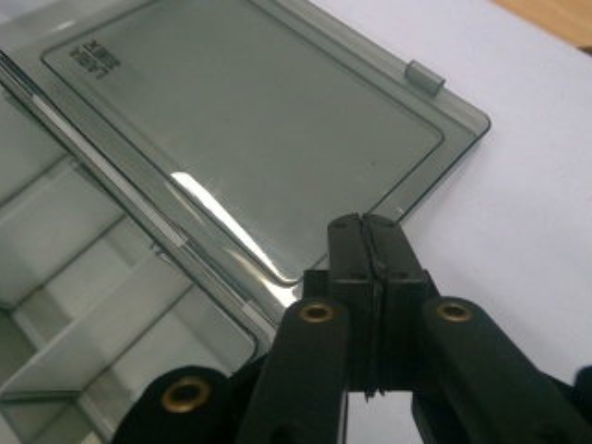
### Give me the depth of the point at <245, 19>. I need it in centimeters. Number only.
23.0

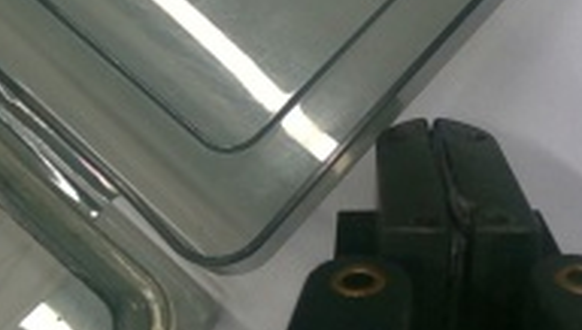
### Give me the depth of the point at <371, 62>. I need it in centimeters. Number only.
11.5

